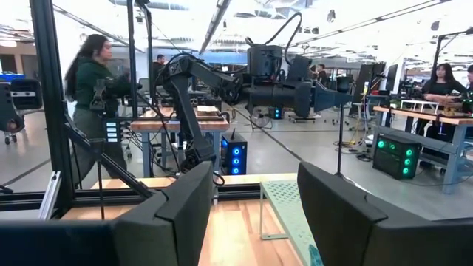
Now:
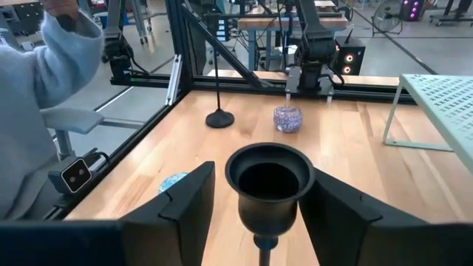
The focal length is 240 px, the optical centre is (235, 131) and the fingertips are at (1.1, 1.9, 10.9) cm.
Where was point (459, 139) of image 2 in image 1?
[290, 231]
